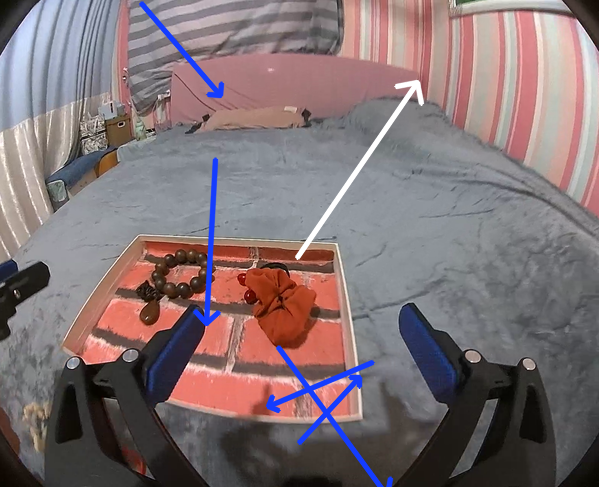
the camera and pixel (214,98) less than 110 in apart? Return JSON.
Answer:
{"estimate": true}
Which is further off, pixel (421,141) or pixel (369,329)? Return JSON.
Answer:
{"estimate": "pixel (421,141)"}
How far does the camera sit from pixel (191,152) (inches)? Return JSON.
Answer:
{"estimate_in": 33.5}
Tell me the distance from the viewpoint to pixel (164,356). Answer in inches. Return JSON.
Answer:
{"estimate_in": 2.7}
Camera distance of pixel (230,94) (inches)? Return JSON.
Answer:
{"estimate_in": 57.7}
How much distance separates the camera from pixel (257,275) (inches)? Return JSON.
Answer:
{"estimate_in": 9.9}
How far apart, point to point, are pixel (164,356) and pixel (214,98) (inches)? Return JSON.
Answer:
{"estimate_in": 74.8}
